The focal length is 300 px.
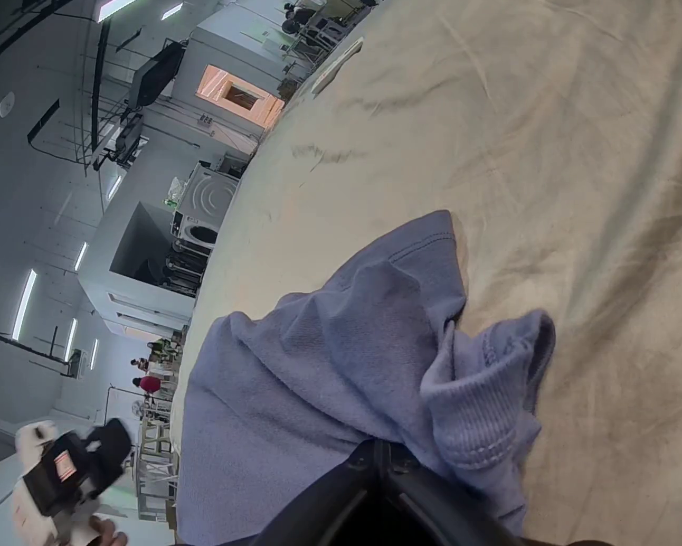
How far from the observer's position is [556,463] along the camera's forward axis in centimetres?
5.4

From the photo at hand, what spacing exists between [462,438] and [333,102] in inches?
17.27

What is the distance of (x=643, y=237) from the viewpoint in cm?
5.4

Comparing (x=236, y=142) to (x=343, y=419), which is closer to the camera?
(x=343, y=419)

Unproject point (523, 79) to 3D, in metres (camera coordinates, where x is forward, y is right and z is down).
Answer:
(0.114, 0.086, -0.102)

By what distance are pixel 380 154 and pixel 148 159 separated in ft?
26.669

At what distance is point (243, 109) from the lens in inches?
262.41

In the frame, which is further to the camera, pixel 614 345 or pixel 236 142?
pixel 236 142

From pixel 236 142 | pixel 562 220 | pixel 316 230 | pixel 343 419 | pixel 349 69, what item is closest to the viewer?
pixel 562 220

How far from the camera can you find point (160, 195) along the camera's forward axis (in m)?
6.332

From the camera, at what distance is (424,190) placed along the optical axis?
14.7 centimetres

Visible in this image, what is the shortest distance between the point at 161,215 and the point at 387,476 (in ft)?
25.183

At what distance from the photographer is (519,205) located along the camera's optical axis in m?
0.096

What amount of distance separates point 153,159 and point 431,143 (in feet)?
26.833

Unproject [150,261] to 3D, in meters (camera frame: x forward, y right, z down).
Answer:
(6.009, -4.310, -0.394)

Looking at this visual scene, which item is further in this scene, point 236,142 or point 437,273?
point 236,142

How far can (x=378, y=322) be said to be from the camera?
0.105 metres

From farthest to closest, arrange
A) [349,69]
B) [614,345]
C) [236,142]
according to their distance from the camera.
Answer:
[236,142]
[349,69]
[614,345]

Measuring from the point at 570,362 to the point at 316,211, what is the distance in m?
0.232

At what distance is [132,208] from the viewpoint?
19.390 ft

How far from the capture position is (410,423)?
85 mm

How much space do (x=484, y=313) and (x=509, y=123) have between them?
90 mm

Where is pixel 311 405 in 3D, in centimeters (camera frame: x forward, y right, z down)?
(11.8, -1.4, 5.5)
